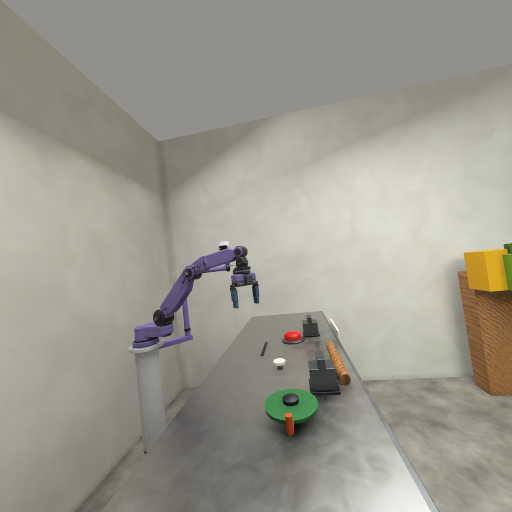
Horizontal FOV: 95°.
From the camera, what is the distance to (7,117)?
129.2 centimetres

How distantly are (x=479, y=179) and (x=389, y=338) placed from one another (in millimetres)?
1821

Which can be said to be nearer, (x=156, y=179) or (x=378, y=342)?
(x=378, y=342)

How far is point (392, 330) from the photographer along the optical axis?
2405mm

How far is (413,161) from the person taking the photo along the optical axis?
2.418 m

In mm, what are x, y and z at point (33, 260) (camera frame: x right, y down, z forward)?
(-1270, 26, 1331)

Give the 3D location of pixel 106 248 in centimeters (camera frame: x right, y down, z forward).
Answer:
(-119.6, -6.0, 186.6)

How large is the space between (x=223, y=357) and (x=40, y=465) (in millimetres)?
1179

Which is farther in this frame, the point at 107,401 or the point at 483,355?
the point at 483,355

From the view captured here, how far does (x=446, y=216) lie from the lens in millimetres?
2354

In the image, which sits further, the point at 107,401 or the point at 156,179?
the point at 156,179

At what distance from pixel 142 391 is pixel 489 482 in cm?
191.8

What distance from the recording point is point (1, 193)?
1.221 m

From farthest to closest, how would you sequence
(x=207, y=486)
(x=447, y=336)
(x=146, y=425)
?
(x=447, y=336)
(x=146, y=425)
(x=207, y=486)

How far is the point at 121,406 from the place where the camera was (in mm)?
1817

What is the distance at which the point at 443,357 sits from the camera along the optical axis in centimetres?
232.4

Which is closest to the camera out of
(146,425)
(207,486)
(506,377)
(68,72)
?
(207,486)

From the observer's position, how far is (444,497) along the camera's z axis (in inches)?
48.03

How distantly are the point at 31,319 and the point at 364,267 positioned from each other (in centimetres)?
267.0

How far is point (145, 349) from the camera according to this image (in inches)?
44.79

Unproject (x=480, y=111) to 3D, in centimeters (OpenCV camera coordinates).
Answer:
(224.5, -144.5, 233.1)

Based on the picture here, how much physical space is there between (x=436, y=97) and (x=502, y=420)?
2.911 meters

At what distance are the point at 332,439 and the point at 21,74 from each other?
234.2 centimetres
